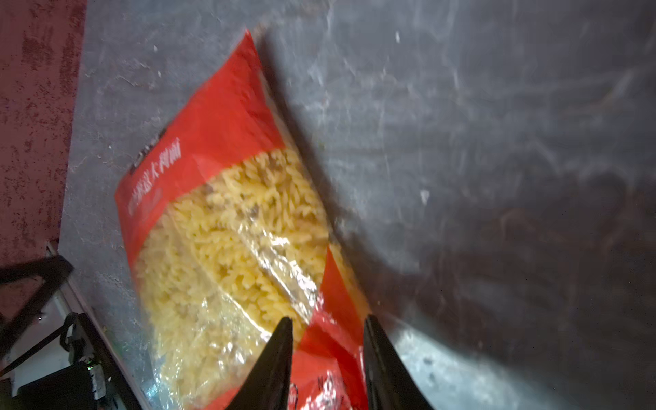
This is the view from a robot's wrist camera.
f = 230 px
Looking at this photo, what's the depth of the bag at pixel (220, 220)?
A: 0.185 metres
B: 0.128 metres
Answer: B
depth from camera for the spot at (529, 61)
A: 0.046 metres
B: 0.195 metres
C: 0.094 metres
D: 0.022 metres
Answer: C
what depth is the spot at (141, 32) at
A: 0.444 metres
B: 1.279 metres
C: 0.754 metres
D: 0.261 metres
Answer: D
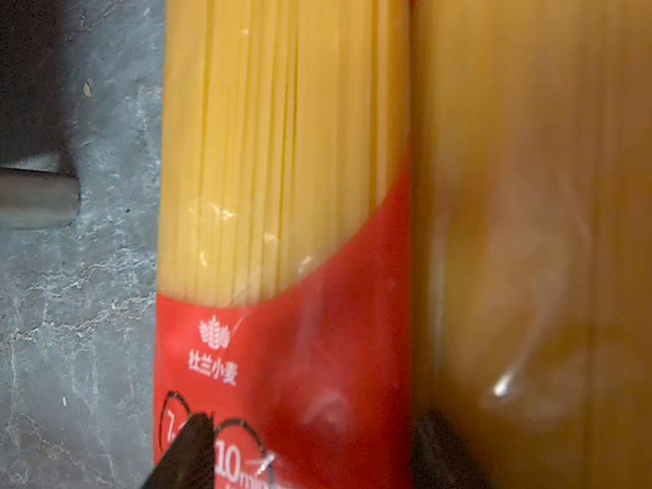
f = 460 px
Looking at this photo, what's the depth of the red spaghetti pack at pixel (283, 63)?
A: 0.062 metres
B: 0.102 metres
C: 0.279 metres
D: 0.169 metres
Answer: B
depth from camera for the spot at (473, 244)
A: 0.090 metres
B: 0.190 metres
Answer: A
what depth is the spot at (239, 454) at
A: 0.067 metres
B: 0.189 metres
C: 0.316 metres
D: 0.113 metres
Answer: D
